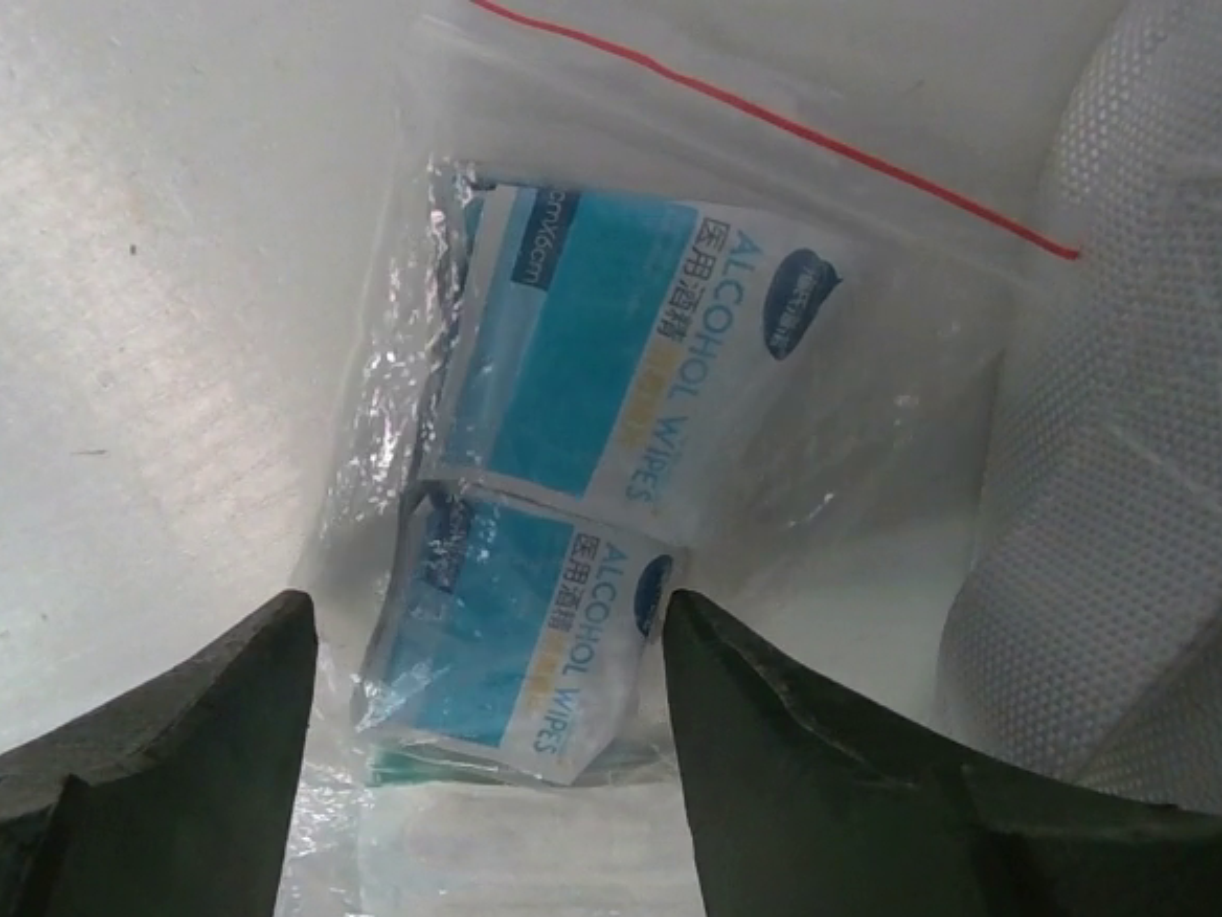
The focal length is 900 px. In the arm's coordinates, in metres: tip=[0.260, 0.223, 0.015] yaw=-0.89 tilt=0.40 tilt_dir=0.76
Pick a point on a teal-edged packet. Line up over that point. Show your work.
Teal-edged packet: at (532, 587)
Where the gripper would land: (488, 606)
Offset right in the image ≈ 0.007 m
Offset up in the image ≈ 0.009 m
Image right, in the arm's axes = (cos(yaw), sin(yaw)) = (cos(-0.89), sin(-0.89)) = (0.629, -0.777)
Image up, in the arm's axes = (-sin(yaw), cos(yaw)) = (0.777, 0.629)
Move = offset right · image right + offset up · image up = 0.007 · (0.629, -0.777) + 0.009 · (0.777, 0.629) = (0.011, 0.000) m
Goal = tip + move = (0.260, 0.223) + (0.011, 0.000) = (0.271, 0.223) m
Length of the move = √(0.011² + 0.000²) = 0.011 m
Already lined up (within 0.02 m)? 0.011 < 0.02, so yes
